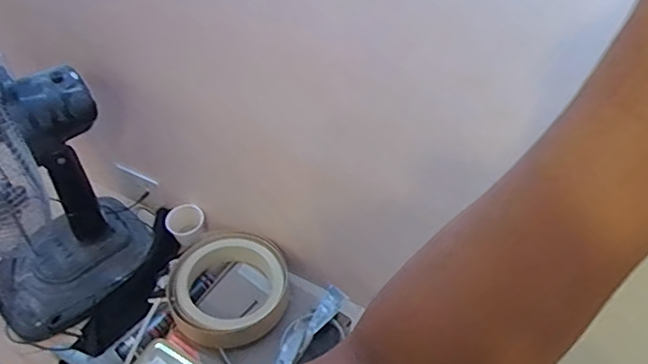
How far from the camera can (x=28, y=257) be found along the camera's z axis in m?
1.079

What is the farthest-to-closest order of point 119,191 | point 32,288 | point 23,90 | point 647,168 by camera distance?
point 119,191 > point 32,288 > point 23,90 > point 647,168

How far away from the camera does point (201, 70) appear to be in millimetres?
1049

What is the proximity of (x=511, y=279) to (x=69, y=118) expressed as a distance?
836mm

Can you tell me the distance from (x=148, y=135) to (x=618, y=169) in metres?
1.066

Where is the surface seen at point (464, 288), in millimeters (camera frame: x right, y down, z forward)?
(69, 52, 269)

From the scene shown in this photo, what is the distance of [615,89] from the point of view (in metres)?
0.215

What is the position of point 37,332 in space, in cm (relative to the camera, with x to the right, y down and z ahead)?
(-54.9, 28.6, 103.8)

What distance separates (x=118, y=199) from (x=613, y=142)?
1166 millimetres

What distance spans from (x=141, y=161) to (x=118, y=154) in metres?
0.050

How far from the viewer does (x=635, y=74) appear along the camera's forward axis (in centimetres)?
20.7

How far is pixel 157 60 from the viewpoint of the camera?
3.270 ft

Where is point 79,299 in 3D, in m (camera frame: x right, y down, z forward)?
(-0.483, 0.229, 1.064)

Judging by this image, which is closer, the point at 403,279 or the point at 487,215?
the point at 487,215

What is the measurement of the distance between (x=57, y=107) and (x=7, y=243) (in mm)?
434

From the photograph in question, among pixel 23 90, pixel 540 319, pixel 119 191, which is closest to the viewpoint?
pixel 540 319

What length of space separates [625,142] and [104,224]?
3.532 ft

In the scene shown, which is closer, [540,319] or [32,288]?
[540,319]

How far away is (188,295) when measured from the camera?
104.0cm

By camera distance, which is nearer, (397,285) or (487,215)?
(487,215)

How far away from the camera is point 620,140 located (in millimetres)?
212

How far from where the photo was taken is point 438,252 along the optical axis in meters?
0.289

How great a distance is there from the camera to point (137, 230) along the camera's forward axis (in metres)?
1.164
